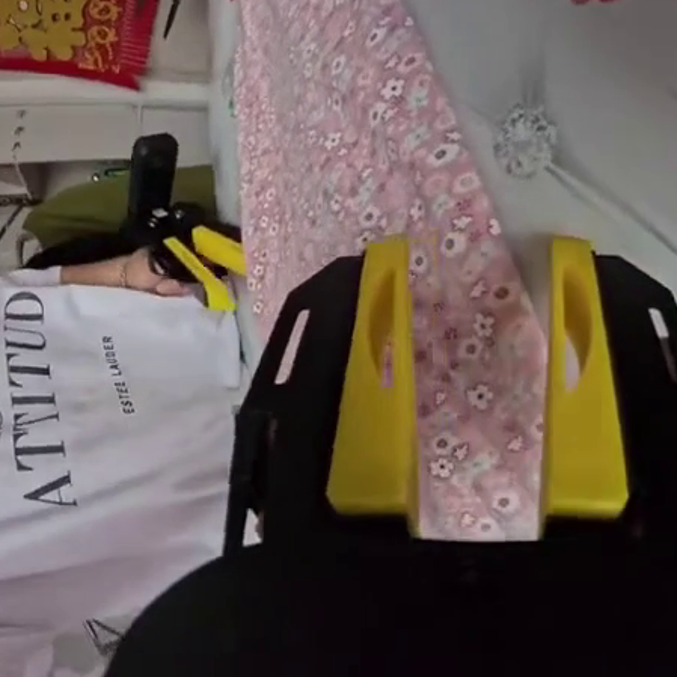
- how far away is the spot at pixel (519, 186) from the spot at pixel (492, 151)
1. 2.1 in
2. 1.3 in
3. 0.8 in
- 3
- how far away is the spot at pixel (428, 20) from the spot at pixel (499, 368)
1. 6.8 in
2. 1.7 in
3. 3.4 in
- 1
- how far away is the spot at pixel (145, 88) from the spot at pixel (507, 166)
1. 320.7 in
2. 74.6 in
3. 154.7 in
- 2
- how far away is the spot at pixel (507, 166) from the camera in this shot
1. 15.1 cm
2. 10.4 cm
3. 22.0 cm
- 1
